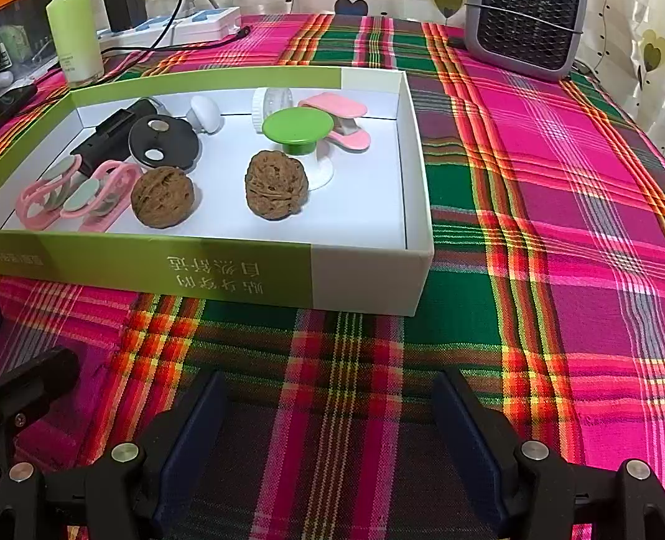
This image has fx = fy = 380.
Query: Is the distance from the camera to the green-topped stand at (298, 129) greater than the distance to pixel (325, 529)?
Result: yes
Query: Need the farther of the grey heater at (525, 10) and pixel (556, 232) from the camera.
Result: the grey heater at (525, 10)
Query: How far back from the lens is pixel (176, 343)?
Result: 13.2 centimetres
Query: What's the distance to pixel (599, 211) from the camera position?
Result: 18.6 centimetres
